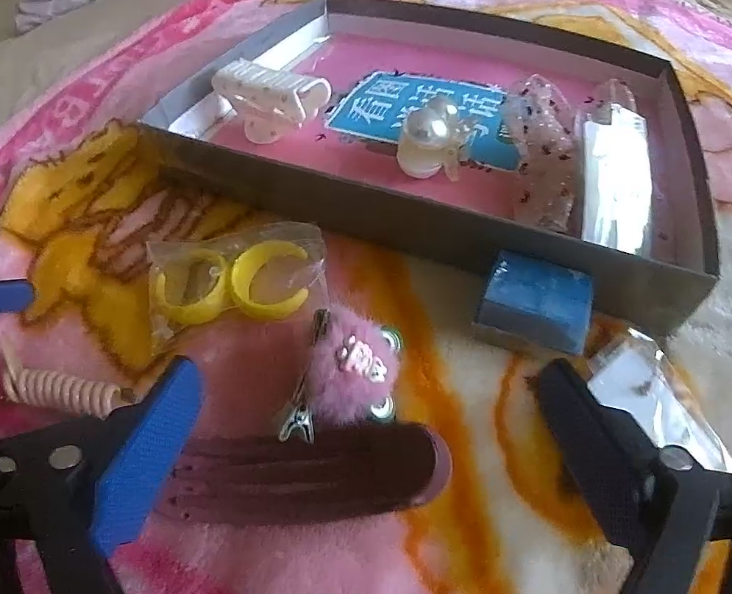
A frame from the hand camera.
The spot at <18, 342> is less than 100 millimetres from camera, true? no
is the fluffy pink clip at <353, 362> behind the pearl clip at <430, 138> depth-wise no
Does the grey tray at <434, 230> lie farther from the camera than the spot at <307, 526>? yes
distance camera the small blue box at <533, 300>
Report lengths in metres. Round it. ~0.16 metres
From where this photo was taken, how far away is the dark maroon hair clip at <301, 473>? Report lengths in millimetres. ~145 millimetres
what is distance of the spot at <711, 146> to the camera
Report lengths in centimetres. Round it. ~25 centimetres
